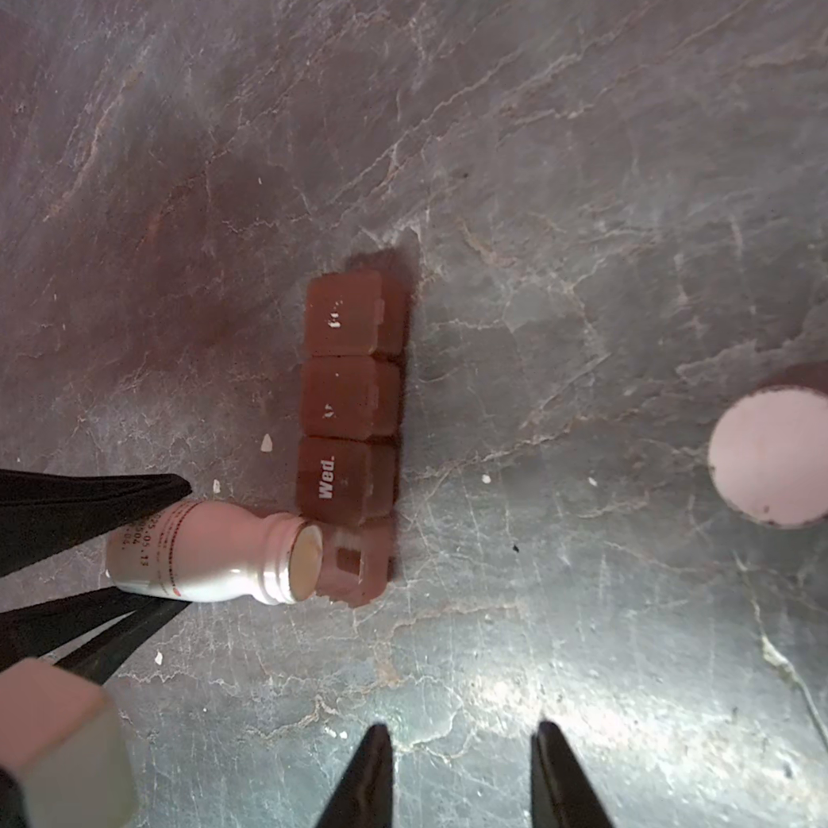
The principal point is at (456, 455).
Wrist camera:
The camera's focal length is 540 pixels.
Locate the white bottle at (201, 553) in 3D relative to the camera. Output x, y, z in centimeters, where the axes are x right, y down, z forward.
(-8.6, 3.2, 18.2)
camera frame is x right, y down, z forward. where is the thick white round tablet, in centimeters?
(7.9, -0.2, 12.7)
